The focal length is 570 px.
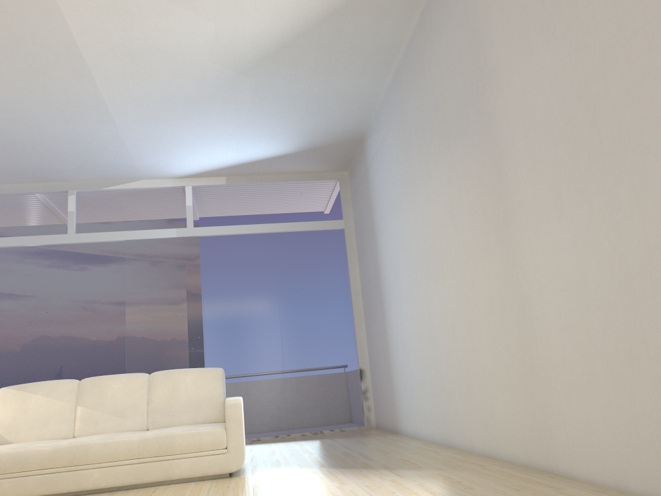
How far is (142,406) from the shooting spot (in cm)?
480

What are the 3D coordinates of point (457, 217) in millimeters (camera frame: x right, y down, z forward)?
(957, -225, 4295)

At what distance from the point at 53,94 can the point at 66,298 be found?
7.81m

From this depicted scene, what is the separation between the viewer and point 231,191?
27.6 ft

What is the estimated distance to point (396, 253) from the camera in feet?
19.8

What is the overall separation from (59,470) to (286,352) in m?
3.80

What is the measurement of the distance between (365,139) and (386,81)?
1.28 meters

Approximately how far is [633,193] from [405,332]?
370cm

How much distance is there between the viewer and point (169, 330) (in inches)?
294

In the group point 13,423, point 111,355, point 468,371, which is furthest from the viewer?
point 111,355

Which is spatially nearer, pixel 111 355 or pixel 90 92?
pixel 90 92

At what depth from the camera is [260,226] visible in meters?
7.97

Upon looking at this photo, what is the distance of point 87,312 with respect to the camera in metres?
12.6

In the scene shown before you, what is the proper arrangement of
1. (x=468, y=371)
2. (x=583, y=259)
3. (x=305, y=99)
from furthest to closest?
1. (x=305, y=99)
2. (x=468, y=371)
3. (x=583, y=259)

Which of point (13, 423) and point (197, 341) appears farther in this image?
point (197, 341)

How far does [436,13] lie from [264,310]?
454 centimetres

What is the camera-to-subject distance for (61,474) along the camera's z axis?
4065mm

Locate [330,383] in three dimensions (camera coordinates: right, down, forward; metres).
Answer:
(0.00, 1.80, 7.60)

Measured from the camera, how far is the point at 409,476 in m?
3.50

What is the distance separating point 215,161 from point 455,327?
14.1 feet

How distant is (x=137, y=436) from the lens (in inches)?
166

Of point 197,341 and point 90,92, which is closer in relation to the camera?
point 90,92

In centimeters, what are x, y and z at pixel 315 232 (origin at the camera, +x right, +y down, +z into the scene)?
(-21, -21, 809)
